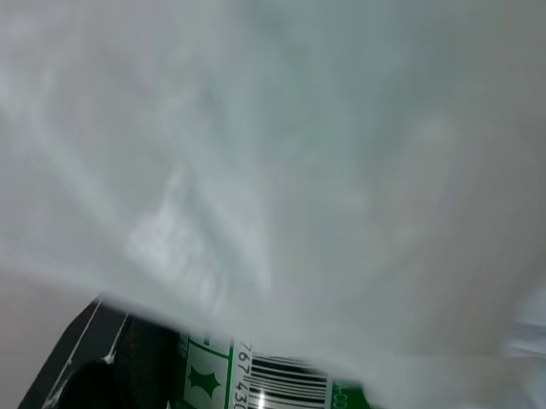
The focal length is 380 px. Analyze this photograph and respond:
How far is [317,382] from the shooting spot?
0.062 m

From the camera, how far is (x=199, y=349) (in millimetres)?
73

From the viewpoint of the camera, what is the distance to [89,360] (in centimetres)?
6.7

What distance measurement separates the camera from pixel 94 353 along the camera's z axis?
6.5 centimetres

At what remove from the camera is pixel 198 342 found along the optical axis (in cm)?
7.3

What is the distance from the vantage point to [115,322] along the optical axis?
0.060m

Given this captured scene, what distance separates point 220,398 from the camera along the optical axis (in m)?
0.069

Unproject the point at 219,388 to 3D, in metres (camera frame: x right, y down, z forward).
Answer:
(-0.010, 0.035, 0.070)

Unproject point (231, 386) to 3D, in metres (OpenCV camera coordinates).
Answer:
(-0.008, 0.033, 0.067)

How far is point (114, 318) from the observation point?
60 millimetres

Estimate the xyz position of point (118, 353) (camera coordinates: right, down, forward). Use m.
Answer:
(-0.027, 0.026, 0.065)

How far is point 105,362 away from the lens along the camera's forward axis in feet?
0.228
